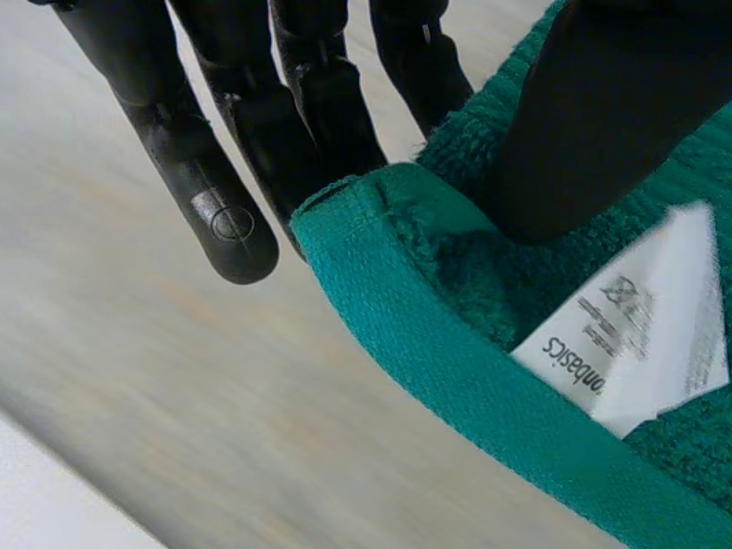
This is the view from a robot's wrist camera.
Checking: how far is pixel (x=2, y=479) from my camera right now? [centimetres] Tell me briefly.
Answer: I'd estimate 59.1cm.
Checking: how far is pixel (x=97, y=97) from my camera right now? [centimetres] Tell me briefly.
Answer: I'd estimate 63.3cm.
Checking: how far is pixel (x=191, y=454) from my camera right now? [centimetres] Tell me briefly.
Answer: I'd estimate 58.0cm.
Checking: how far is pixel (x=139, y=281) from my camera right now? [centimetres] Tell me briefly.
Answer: I'd estimate 60.6cm.
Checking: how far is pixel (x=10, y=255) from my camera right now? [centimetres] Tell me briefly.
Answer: I'd estimate 63.4cm.
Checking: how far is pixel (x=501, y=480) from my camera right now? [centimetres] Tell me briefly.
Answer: I'd estimate 52.5cm.
